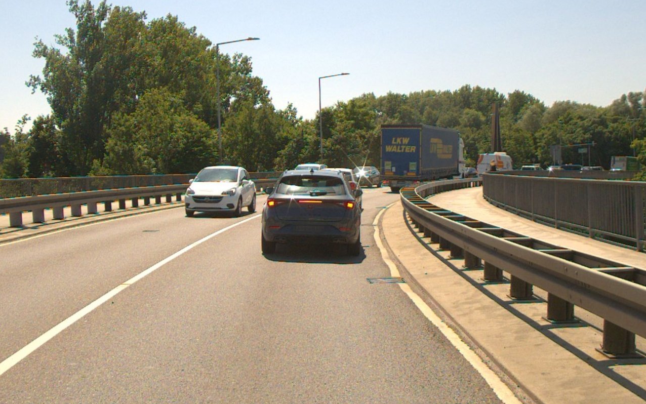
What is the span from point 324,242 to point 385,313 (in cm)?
460

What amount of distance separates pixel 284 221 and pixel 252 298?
12.7 feet

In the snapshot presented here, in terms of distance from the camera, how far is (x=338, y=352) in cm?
677

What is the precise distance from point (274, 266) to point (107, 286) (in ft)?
10.2

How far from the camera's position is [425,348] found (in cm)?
705

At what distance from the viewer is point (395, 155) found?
50.2 meters

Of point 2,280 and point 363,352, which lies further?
point 2,280

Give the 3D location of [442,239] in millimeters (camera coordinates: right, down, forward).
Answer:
(2036, 606, 14157)

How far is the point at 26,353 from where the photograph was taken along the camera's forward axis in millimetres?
6519

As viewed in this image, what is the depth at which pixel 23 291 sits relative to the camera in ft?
31.5

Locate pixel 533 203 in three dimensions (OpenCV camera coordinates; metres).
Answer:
(5.00, 0.01, 19.90)

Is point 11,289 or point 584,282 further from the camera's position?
point 11,289

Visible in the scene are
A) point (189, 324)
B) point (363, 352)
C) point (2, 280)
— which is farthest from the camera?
point (2, 280)

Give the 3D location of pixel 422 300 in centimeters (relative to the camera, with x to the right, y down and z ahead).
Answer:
(110, 104, 922)

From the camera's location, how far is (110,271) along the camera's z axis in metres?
11.7

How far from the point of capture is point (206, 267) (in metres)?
12.5

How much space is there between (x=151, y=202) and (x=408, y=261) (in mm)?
20285

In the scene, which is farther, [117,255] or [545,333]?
[117,255]

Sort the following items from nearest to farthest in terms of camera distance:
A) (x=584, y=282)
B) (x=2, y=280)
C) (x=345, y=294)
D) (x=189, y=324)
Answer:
(x=584, y=282) < (x=189, y=324) < (x=345, y=294) < (x=2, y=280)

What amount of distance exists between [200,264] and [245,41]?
1453 inches

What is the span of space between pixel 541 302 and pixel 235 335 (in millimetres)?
3226

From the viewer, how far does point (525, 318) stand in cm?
769

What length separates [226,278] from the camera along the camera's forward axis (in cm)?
1105
